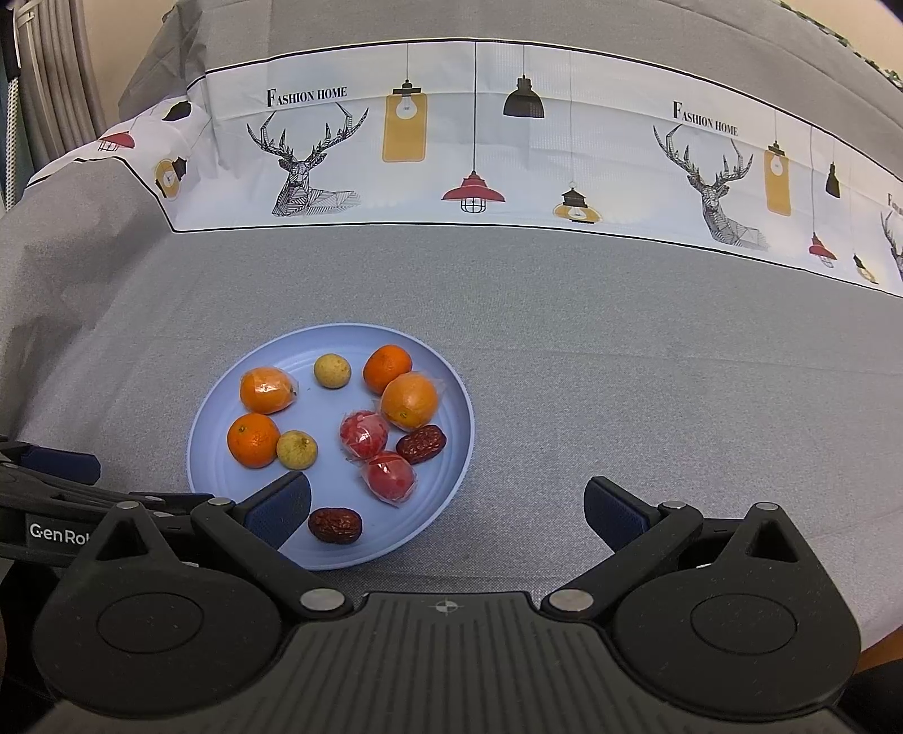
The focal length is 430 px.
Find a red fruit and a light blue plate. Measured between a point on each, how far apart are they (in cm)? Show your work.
Red fruit: pixel (365, 429), depth ≈ 26.2 cm
Light blue plate: pixel (337, 485), depth ≈ 26.1 cm
Gap in the image plane ≈ 4.2 cm
Depth gap = 26.2 - 26.1 = 0.1 cm
Total distance = √(gap in the image plane² + depth gap²) = √(4.2² + 0.1²) = 4.2 cm
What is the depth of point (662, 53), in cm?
43.3
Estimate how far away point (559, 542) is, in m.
0.24
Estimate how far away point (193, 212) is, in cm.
50.9
